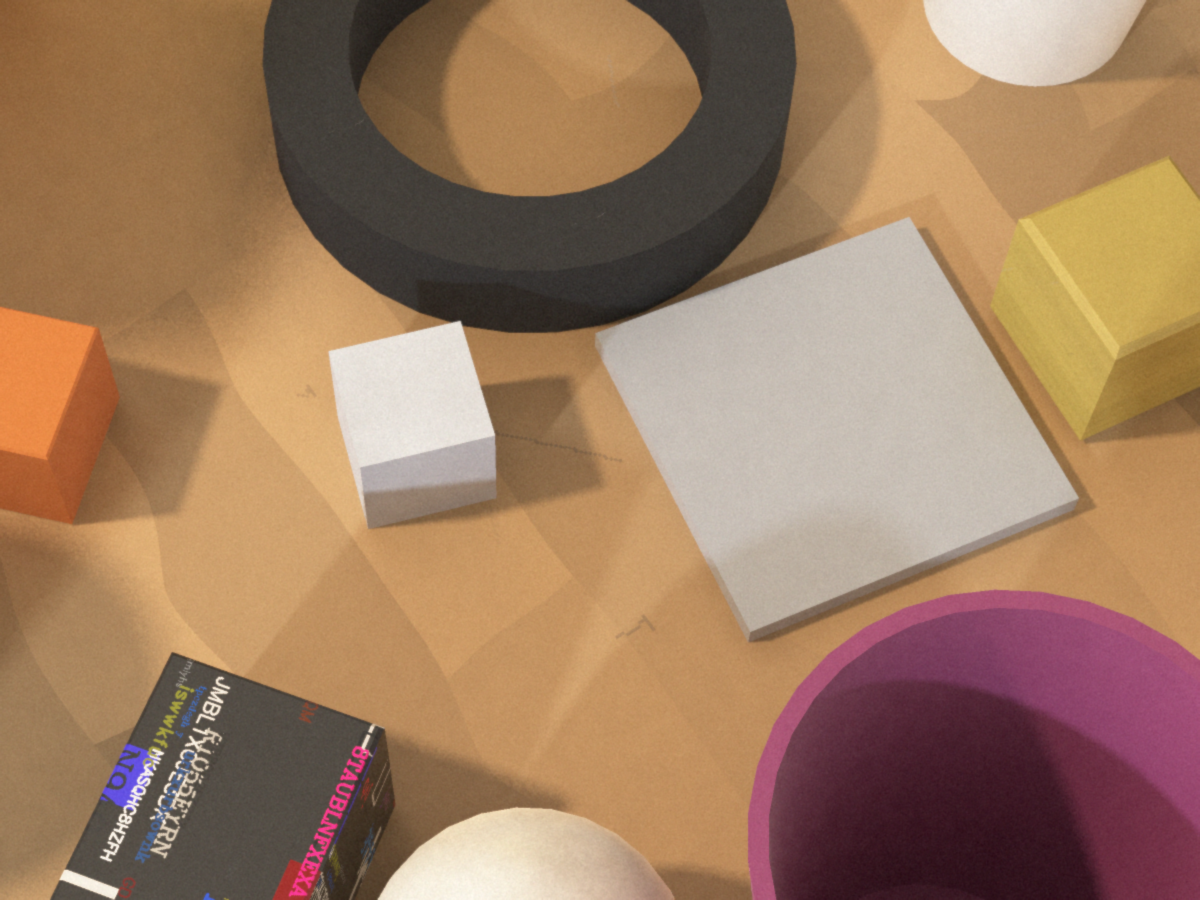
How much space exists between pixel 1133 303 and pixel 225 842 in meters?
0.20

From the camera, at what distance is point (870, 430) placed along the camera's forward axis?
477 mm

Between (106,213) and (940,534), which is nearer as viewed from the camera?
(940,534)

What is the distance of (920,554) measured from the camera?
46.5 cm

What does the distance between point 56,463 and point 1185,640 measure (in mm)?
220

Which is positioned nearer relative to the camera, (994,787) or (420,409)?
(994,787)

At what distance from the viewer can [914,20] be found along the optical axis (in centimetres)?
53.3

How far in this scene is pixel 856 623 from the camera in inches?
18.23

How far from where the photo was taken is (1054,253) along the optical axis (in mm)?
462

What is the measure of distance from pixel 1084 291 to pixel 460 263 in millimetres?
122

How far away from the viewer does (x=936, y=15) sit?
20.68 inches

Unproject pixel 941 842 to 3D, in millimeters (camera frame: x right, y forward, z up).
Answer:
(60, 420, -69)

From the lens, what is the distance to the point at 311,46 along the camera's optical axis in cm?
49.5

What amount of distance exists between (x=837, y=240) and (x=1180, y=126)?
83 millimetres

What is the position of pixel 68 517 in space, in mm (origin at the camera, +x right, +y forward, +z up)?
(-104, 465, -13)

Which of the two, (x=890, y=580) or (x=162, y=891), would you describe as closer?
(x=162, y=891)

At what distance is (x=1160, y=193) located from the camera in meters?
0.47
